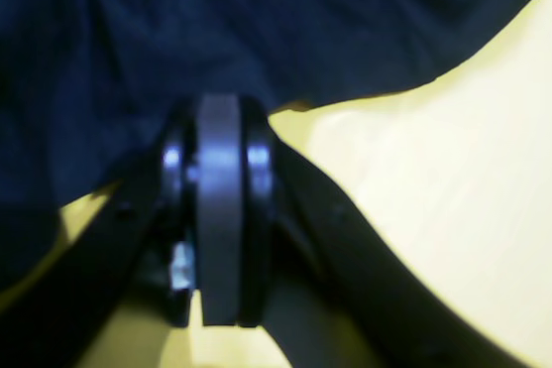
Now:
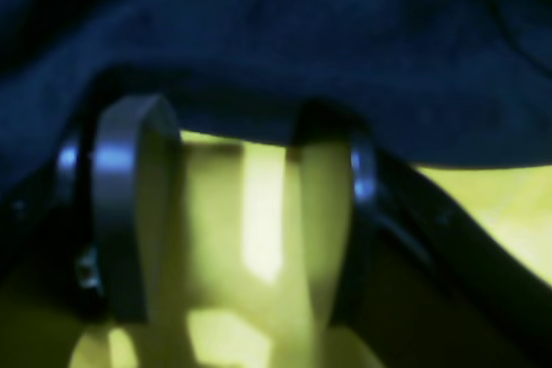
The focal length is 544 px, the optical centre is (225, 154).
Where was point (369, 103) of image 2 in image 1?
[285, 34]
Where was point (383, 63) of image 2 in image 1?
[289, 10]
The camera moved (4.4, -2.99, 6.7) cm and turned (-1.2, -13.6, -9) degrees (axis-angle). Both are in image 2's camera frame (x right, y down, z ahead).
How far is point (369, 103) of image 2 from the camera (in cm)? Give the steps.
Match in image 1: (285, 34)
Lens distortion: small
Without the rotation = (285, 34) rotated by (1.2, 13.6, 9) degrees = (443, 36)
Disparity in x = 443 − 369 = 74 px
Pixels from centre = 443 − 225 = 218 px
Depth = (focal length × move right − pixels from centre × move ahead) / disparity = (544 × 4.4 − 218 × 6.7) / 74 = (2393.6 − 1460.6) / 74 = 933 / 74 = 12.6 cm
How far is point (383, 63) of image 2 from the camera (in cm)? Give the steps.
Match in image 1: (289, 10)
Lens distortion: small
Without the rotation = (289, 10) rotated by (1.2, 13.6, 9) degrees = (452, 11)
Disparity in x = 452 − 383 = 69 px
Pixels from centre = 452 − 225 = 227 px
Depth = (focal length × move right − pixels from centre × move ahead) / disparity = (544 × 4.4 − 227 × 6.7) / 69 = (2393.6 − 1520.9) / 69 = 872.7 / 69 = 12.6 cm
